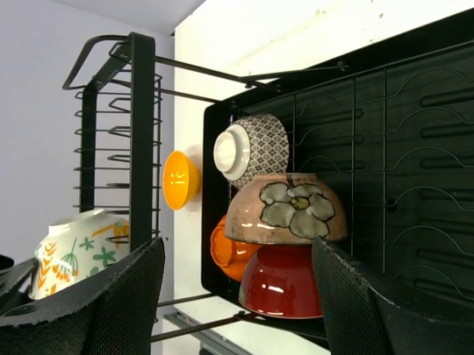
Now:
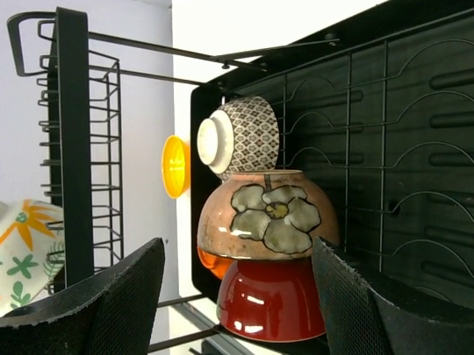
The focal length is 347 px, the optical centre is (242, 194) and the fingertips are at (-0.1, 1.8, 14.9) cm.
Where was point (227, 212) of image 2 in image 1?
[257, 205]
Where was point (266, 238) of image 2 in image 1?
[292, 226]
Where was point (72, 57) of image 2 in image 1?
[143, 72]
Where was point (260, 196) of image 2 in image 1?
[285, 191]
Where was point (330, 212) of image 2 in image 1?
[340, 208]
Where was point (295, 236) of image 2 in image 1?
[315, 224]
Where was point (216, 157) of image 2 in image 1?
[233, 165]
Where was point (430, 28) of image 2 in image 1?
[421, 59]
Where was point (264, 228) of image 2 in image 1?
[290, 217]
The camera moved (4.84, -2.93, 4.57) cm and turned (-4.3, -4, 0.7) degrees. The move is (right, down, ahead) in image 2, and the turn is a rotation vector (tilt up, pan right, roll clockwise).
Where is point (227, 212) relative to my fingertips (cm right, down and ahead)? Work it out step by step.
Match in image 1: (257, 205)
Lens distortion: small
Without the rotation = (257, 205) rotated by (4.3, 4, -0.7) degrees = (281, 179)
Parallax in x = 281 - 227 = 54 px
Pixels from centre = 281 - 242 = 39 px
Depth = (focal length * move right - pixels from centre * move ahead) / parallax = (347 * 4.84 - 39 * 4.57) / 54 = (1679.48 - 178.23) / 54 = 1501.25 / 54 = 27.8 cm
Right of the camera = (x - centre x) * depth / focal length = (227 - 242) * 27.8 / 347 = -1.2 cm
Down from the camera = (y - centre y) * depth / focal length = (212 - 194) * 27.8 / 347 = 1.4 cm
Offset = (right, down, depth) - fingertips = (-1.2, 1.4, 27.8) - (-0.1, 1.8, 14.9) = (-1.1, -0.4, 12.9) cm
Between the fingers? no
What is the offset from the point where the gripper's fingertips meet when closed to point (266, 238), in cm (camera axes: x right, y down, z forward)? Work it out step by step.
Match in image 1: (292, 226)
Lens distortion: small
Without the rotation = (292, 226) rotated by (4.3, 4, -0.7) degrees = (317, 199)
Parallax in x = 317 - 266 = 51 px
Pixels from centre = 317 - 242 = 75 px
Depth = (focal length * move right - pixels from centre * move ahead) / parallax = (347 * 4.84 - 75 * 4.57) / 51 = (1679.48 - 342.75) / 51 = 1336.73 / 51 = 26.2 cm
Right of the camera = (x - centre x) * depth / focal length = (266 - 242) * 26.2 / 347 = 1.8 cm
Down from the camera = (y - centre y) * depth / focal length = (238 - 194) * 26.2 / 347 = 3.3 cm
Offset = (right, down, depth) - fingertips = (1.8, 3.3, 26.2) - (-0.1, 1.8, 14.9) = (1.9, 1.5, 11.3) cm
Between the fingers? no
